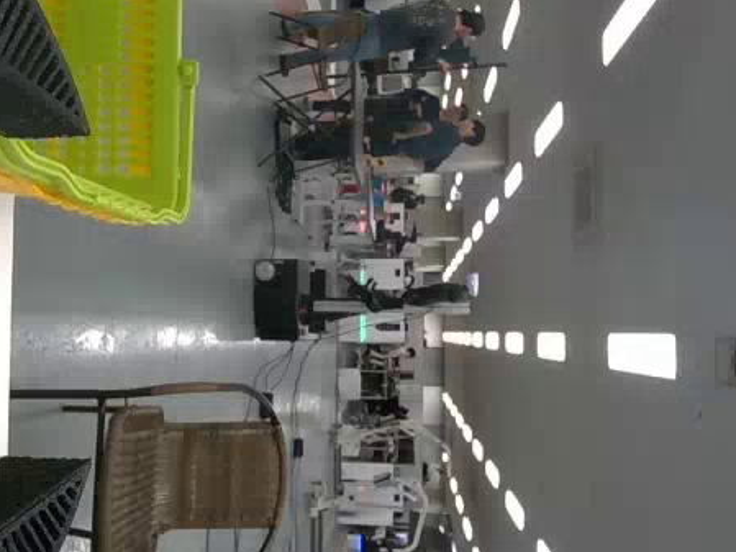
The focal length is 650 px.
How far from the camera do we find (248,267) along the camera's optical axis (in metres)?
4.458

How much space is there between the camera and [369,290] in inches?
184.75

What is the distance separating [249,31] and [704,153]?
3.006 metres

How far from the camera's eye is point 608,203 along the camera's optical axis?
5.095 metres

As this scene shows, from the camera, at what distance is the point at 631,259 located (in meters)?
4.675

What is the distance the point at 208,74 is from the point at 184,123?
11.020ft

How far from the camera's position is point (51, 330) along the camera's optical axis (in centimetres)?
194.2

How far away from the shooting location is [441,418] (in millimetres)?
8600

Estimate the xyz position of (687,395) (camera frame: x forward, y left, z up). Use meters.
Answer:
(3.823, -1.824, -0.691)

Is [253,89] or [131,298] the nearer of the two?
[131,298]

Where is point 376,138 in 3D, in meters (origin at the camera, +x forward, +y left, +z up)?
(5.654, -0.061, 1.192)

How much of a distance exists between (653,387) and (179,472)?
3400mm

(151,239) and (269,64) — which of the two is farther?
(269,64)

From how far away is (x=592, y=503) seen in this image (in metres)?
5.308

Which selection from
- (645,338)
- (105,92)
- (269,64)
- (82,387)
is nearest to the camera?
(105,92)

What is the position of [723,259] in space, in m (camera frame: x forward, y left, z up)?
(3.482, -1.831, 0.083)

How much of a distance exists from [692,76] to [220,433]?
11.177 ft

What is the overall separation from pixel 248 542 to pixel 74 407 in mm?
2885

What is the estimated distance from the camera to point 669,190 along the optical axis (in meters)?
4.095

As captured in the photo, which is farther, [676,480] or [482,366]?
[482,366]

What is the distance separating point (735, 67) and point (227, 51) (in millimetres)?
2802

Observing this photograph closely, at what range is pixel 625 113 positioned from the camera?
4.795 metres

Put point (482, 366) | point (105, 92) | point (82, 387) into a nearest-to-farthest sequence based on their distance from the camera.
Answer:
point (105, 92)
point (82, 387)
point (482, 366)
